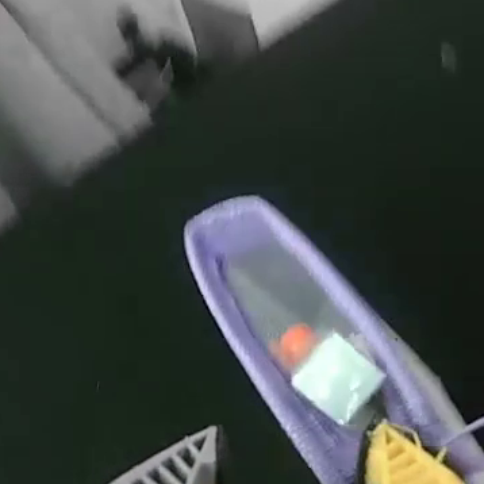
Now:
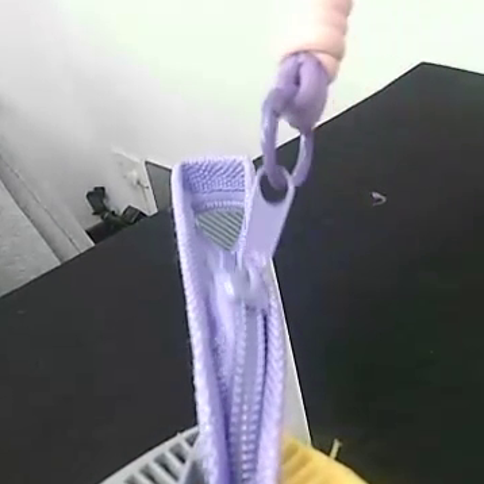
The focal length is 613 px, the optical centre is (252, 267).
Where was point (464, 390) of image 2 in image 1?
out of view
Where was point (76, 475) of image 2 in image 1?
[161, 365]
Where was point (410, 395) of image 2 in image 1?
[473, 285]
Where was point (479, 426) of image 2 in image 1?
out of view
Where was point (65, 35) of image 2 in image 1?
out of view
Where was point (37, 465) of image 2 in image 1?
[124, 356]
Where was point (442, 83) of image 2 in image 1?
out of view
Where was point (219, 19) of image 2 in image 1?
out of view
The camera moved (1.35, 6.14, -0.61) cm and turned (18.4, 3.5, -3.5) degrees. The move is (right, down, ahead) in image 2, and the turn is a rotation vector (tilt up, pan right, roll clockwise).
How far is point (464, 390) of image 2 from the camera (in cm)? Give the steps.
In image 1: out of view, so can't triangulate
Depth: about 36.2 cm
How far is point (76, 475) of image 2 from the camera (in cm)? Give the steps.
In image 1: (161, 365)
Lens distortion: small
With the camera's turn undone = (161, 365) rotated by (-18.4, -3.5, 3.5) degrees = (96, 580)
Shift in y = 580 - 475 = 105 px
Pixels from centre = 580 - 267 = 313 px
Depth = (focal length * move down - pixels from centre * move ahead) / shift = (613 * 6.14 - 313 * (-0.61)) / 105 = (3763.82 - (-190.93)) / 105 = 3954.75 / 105 = 37.7 cm
